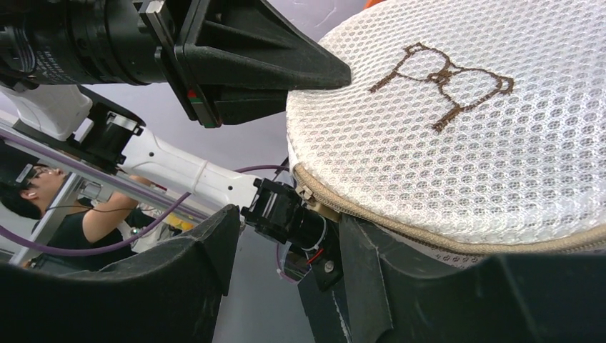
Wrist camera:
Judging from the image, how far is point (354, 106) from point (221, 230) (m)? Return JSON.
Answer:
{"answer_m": 0.075}
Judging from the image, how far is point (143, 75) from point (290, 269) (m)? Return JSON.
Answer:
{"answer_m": 0.432}
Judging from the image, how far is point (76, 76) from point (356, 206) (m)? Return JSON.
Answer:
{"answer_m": 0.197}
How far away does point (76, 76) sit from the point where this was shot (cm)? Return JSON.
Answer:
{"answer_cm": 19.3}
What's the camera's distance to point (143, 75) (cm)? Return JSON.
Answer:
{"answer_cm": 18.8}
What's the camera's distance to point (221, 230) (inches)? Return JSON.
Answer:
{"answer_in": 4.4}
